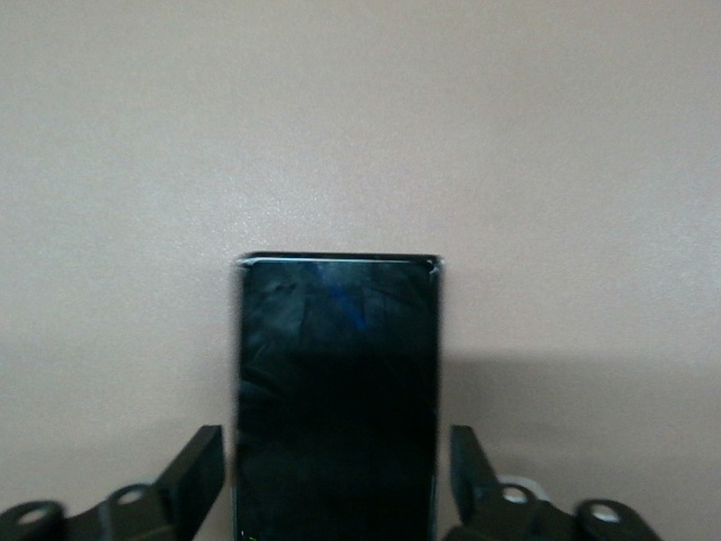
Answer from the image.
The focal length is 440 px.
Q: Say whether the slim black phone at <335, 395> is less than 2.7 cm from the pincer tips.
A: Nope.
